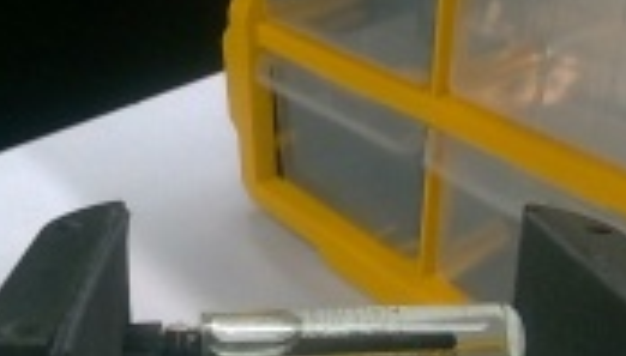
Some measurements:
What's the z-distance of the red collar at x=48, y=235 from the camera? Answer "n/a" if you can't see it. n/a
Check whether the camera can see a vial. Yes
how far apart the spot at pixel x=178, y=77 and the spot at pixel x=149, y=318 1140 millimetres
